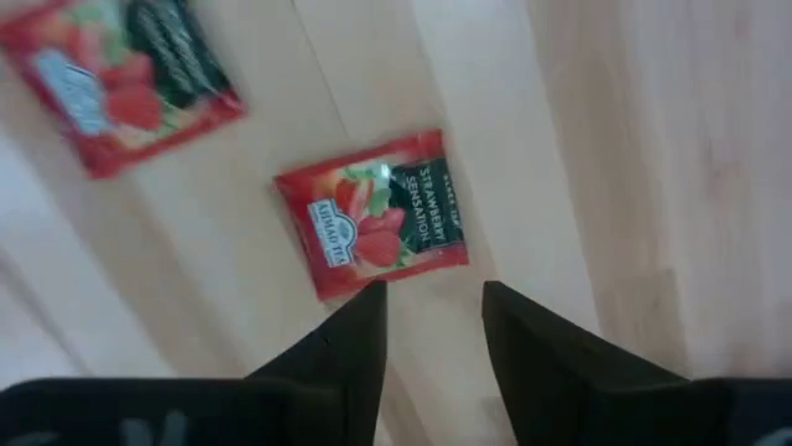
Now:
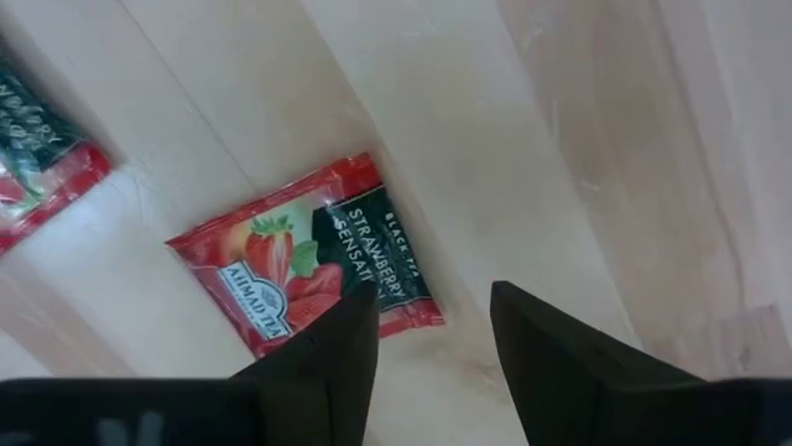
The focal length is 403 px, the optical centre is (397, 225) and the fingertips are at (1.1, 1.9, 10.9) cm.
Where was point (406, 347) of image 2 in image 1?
[436, 283]
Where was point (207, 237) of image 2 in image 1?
[306, 177]
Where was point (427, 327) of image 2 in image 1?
[456, 266]
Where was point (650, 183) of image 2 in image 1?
[608, 176]
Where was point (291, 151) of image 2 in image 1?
[383, 121]
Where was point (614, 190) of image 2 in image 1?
[586, 179]
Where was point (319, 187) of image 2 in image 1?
[401, 150]
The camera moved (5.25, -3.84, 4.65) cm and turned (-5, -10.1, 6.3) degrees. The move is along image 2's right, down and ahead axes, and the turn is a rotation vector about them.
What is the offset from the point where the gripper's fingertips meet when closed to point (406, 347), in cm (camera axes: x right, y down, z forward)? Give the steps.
In image 1: (436, 283)
Lens distortion: small
Corrected for the turn = (436, 283) rotated by (5, 10.1, -6.3) degrees = (513, 240)
Disparity in x = 513 - 406 = 107 px
Pixels from centre = 513 - 397 = 116 px
Depth = (focal length * move right - pixels from centre * move ahead) / disparity = (403 * 5.25 - 116 * 4.65) / 107 = (2115.75 - 539.4) / 107 = 1576.35 / 107 = 14.7 cm
Right of the camera = (x - centre x) * depth / focal length = (406 - 397) * 14.7 / 403 = 0.3 cm
Down from the camera = (y - centre y) * depth / focal length = (347 - 225) * 14.7 / 403 = 4.5 cm
Offset = (right, down, depth) - fingertips = (0.3, 4.5, 14.7) - (1.1, 1.9, 10.9) = (-0.8, 2.6, 3.8) cm
If I closed now, would that point be between the fingertips? no
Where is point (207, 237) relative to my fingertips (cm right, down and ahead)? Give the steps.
In image 1: (306, 177)
Lens distortion: small
Corrected for the turn = (306, 177) rotated by (5, 10.1, -6.3) degrees = (371, 149)
Disparity in x = 371 - 207 = 164 px
Pixels from centre = 371 - 397 = -26 px
Depth = (focal length * move right - pixels from centre * move ahead) / disparity = (403 * 5.25 - (-26) * 4.65) / 164 = (2115.75 - (-120.9)) / 164 = 2236.65 / 164 = 13.6 cm
Right of the camera = (x - centre x) * depth / focal length = (207 - 397) * 13.6 / 403 = -6.4 cm
Down from the camera = (y - centre y) * depth / focal length = (237 - 225) * 13.6 / 403 = 0.4 cm
Offset = (right, down, depth) - fingertips = (-6.4, 0.4, 13.6) - (1.1, 1.9, 10.9) = (-7.5, -1.5, 2.7) cm
If I closed now, would that point be between the fingertips? no
